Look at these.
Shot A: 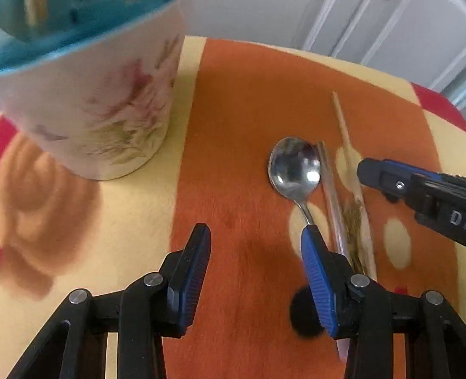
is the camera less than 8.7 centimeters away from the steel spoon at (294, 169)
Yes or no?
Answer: no
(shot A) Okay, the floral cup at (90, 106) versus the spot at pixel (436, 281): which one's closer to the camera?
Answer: floral cup at (90, 106)
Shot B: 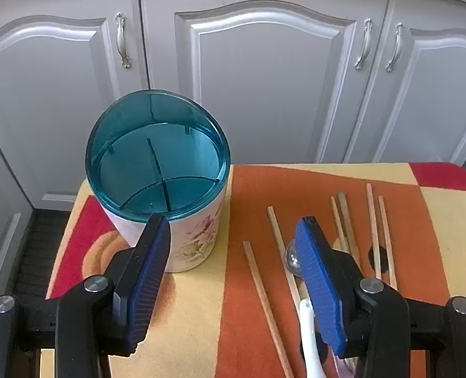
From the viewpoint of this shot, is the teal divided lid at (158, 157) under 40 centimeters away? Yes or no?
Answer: yes
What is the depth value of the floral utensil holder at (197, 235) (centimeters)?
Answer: 26.5
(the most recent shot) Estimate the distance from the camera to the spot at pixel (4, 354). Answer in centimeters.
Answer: 5.3
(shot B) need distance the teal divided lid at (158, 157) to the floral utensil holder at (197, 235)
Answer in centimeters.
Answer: 9.3
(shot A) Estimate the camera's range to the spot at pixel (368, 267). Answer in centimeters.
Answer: 15.8
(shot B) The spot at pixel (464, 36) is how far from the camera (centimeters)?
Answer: 50.0
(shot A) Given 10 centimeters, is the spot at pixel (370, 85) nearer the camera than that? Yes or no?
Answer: no
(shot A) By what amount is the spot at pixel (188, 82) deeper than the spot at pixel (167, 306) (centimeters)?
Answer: 11.9
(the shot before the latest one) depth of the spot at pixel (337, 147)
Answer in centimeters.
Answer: 19.5
